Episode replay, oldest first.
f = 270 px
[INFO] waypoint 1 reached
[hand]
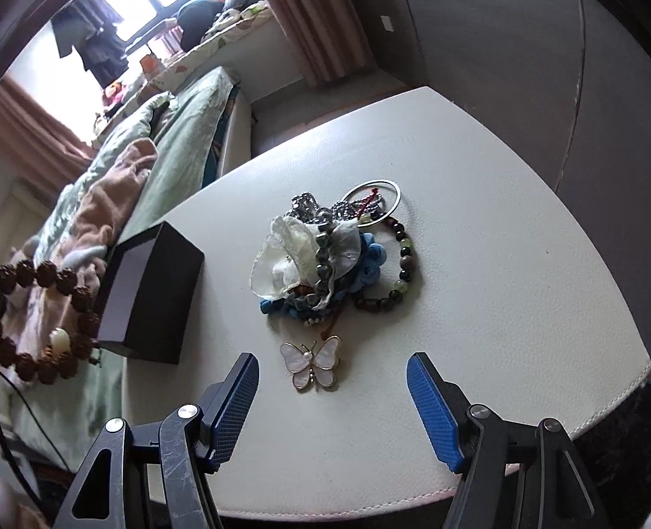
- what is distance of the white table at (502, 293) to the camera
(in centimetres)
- 13.1 cm
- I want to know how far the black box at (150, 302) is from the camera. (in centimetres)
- 18.3 cm
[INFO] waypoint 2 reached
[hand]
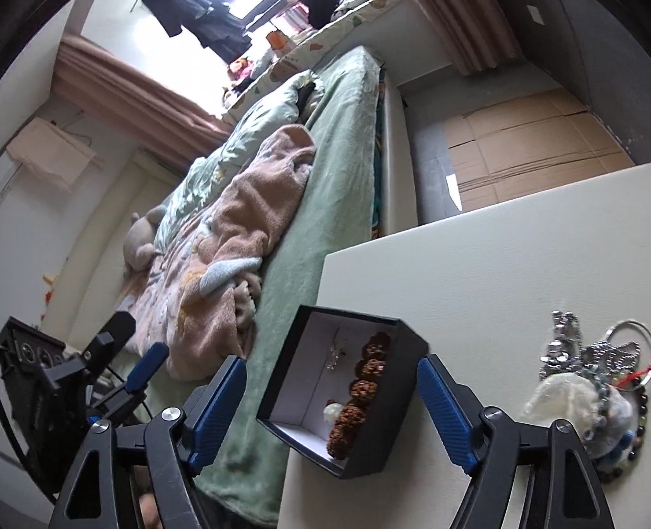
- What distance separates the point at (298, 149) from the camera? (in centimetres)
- 56.8 cm
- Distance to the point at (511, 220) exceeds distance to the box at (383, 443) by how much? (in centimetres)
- 4.1 cm
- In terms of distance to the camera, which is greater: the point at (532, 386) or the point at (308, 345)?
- the point at (308, 345)
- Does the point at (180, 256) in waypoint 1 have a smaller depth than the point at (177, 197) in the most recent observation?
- yes
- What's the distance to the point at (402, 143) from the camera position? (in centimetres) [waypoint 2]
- 85.7 cm
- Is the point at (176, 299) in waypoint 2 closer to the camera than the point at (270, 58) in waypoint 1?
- yes
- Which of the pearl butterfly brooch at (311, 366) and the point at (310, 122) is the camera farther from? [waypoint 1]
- the point at (310, 122)
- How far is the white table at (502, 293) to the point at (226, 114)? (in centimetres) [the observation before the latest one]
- 117.5 cm
